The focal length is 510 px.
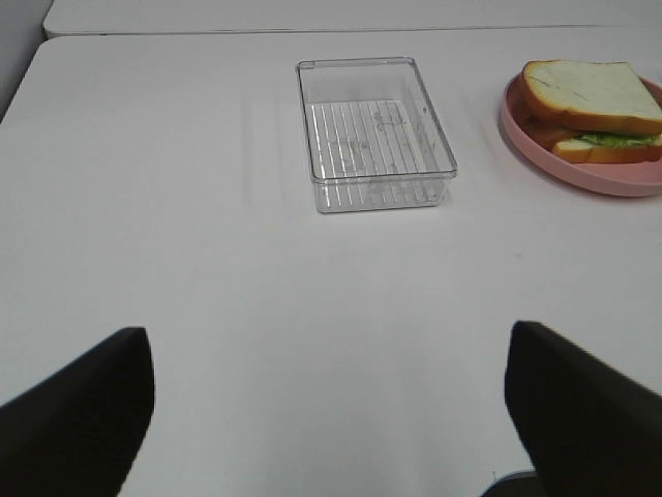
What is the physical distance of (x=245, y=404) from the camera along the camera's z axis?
356 mm

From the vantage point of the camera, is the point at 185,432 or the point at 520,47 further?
the point at 520,47

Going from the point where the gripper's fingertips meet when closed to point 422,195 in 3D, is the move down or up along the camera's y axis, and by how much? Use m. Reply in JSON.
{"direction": "up", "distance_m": 0.060}

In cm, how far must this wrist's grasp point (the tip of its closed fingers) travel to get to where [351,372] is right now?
26.3

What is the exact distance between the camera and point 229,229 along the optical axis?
18.19 inches

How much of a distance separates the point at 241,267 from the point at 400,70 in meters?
0.29

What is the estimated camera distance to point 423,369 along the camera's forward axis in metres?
0.38

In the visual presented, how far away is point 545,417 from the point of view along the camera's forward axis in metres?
0.10

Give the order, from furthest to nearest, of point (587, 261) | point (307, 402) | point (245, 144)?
point (245, 144) → point (587, 261) → point (307, 402)

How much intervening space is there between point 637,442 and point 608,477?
12mm

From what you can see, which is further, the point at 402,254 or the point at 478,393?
the point at 402,254

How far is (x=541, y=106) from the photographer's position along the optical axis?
1.679 ft

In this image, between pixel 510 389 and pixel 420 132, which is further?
pixel 420 132

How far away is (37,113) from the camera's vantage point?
0.56m

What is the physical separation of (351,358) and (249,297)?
96 mm

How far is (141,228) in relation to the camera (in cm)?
45.9

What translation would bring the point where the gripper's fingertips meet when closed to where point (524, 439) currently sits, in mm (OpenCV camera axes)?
(43, 15, -8)

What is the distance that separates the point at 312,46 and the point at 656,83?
429 millimetres

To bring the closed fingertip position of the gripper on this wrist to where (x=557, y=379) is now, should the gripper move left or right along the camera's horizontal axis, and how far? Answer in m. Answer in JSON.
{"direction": "right", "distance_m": 0.044}

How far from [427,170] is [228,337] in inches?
10.06

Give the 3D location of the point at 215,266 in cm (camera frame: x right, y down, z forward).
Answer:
(-9.6, 3.5, 43.4)

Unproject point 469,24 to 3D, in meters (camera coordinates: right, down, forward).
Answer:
(0.196, -0.282, 0.720)

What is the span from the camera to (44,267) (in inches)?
16.85

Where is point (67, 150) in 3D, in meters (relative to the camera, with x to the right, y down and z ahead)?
(-0.266, -0.077, 0.525)

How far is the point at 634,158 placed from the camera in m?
0.51

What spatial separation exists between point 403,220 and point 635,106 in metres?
0.26

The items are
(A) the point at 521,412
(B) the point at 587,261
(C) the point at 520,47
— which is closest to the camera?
(A) the point at 521,412
